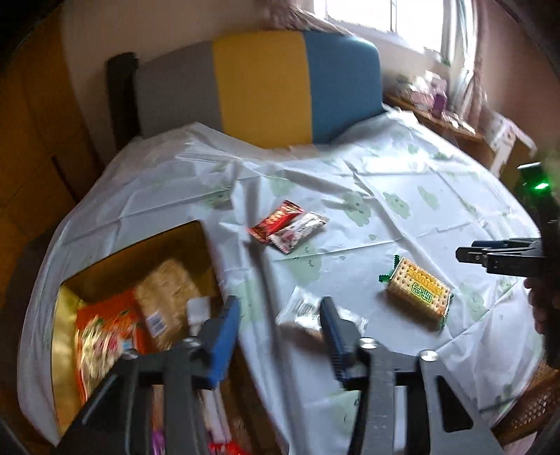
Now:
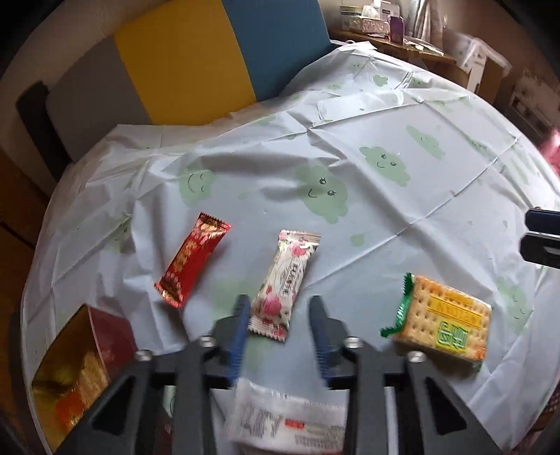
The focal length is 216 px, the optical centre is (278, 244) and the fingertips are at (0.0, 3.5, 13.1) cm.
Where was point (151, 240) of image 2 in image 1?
[245, 207]
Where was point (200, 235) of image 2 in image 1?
[286, 209]
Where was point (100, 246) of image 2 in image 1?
[192, 200]
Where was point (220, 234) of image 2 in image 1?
[298, 212]
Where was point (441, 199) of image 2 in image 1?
[428, 231]
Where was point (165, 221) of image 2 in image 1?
[258, 198]
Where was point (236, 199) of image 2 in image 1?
[306, 200]
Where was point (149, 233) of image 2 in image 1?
[244, 202]
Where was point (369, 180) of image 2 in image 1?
[384, 210]
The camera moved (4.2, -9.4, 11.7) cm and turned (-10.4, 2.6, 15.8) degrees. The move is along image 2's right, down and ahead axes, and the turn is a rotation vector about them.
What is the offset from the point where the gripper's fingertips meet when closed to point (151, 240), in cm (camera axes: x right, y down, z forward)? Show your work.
Match in image 1: (245, 207)
Lens distortion: too large to triangulate
Depth ≈ 19.0 cm
Right of the camera ≈ -12.7 cm
Down from the camera ≈ -0.4 cm
From the fingertips = (right, down, depth) - fingertips = (-12.7, -0.4, 19.0) - (0.0, 3.5, 13.1) = (-12.7, -3.9, 5.9) cm
Between the fingers? no
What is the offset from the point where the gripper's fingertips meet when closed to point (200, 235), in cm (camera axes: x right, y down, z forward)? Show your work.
Match in image 1: (286, 209)
Lens distortion: small
With the camera's turn undone = (286, 209) rotated by (10.4, -2.6, -15.8) degrees = (261, 168)
Shift in y = 168 - 235 = -67 px
Pixels from centre = 168 - 244 = -76 px
Depth = (focal length * move down - pixels from centre * move ahead) / shift = (216 * (-9.4) - (-76) * 11.7) / (-67) = (-2030.4 - (-889.2)) / (-67) = -1141.2 / (-67) = 17.0 cm
Right of the camera ≈ -6.4 cm
Down from the camera ≈ -0.8 cm
From the fingertips = (right, down, depth) - fingertips = (-6.4, -0.8, 17.0) - (0.0, 3.5, 13.1) = (-6.4, -4.3, 3.9) cm
Between the fingers? no
